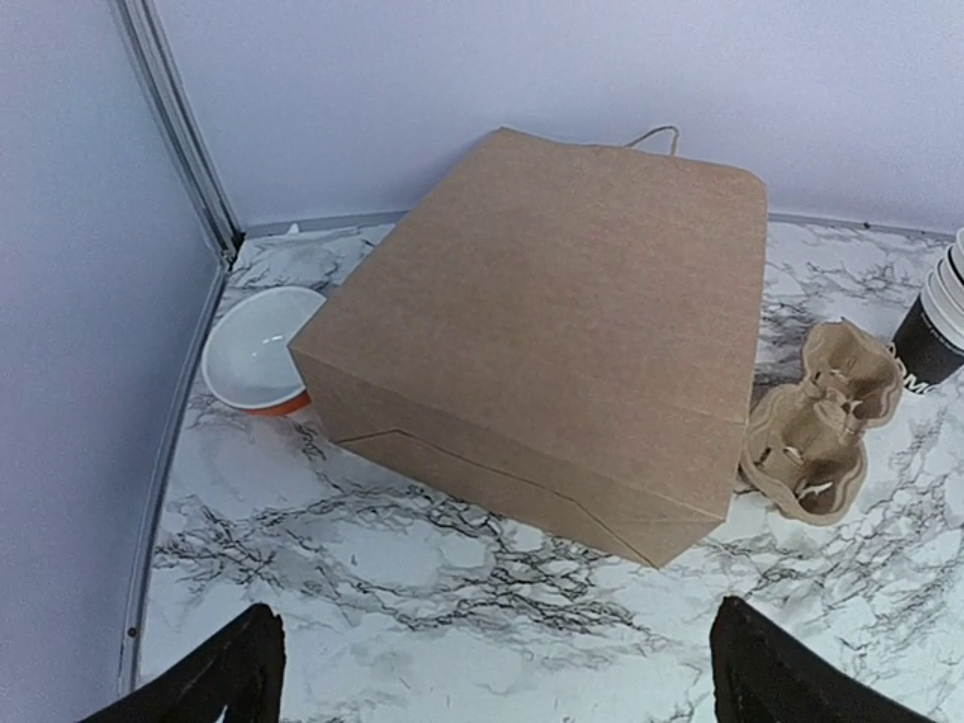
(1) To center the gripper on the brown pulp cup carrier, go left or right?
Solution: Right.
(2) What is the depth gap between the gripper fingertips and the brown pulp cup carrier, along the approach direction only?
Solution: 0.233 metres.
